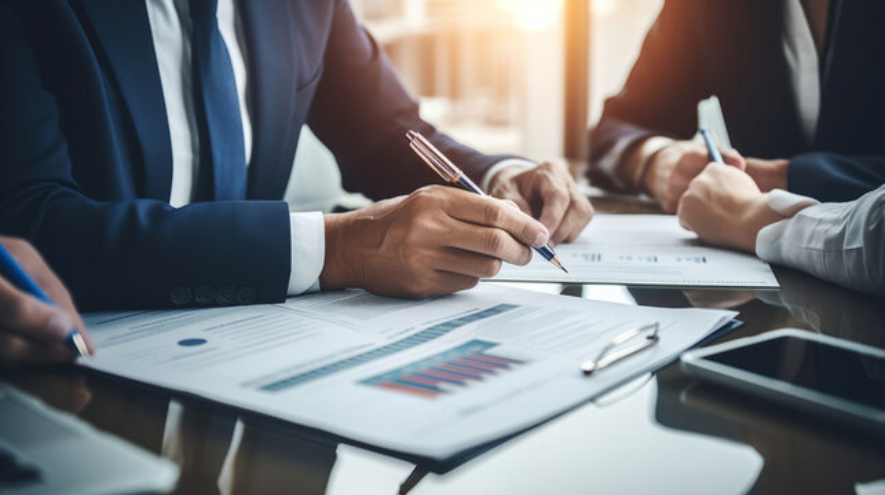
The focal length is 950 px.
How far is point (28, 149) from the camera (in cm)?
61.9
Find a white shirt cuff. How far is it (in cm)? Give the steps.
Position in the image: (306, 250)
Endpoints: (303, 292), (308, 212)
Size in pixels = sqrt((308 - 303)^2 + (292 - 212)^2) = 80 px
Physical size: about 5.2 cm
Distance = focal length * physical size / size in pixels = 950 * 5.2 / 80 = 61.8 cm
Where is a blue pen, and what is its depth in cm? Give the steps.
Position in the image: (461, 180)
Endpoints: (406, 134), (567, 271)
Size in pixels = sqrt((567 - 406)^2 + (271 - 134)^2) = 211 px
Physical size: about 14.6 cm
Distance = focal length * physical size / size in pixels = 950 * 14.6 / 211 = 65.7 cm
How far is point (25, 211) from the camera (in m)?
0.595
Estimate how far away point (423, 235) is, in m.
0.612
